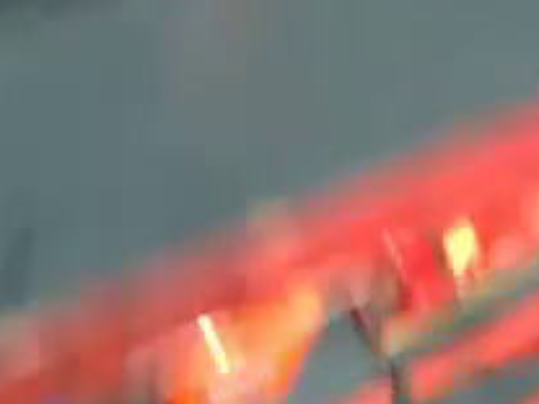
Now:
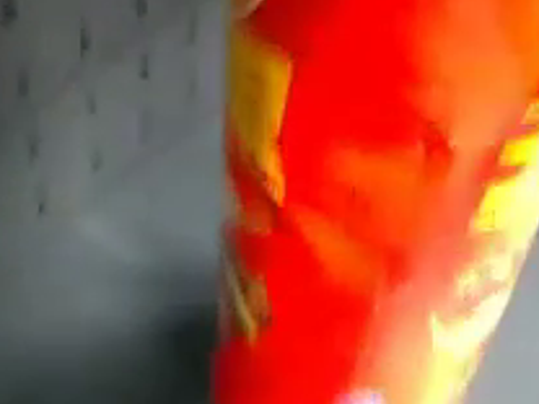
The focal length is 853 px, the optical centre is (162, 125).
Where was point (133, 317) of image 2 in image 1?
out of view
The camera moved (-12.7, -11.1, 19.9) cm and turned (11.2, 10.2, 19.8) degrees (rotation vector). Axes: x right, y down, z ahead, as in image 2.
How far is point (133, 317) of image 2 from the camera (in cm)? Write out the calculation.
Same point in image 1: out of view, so can't triangulate
Estimated depth ~ 25.5 cm
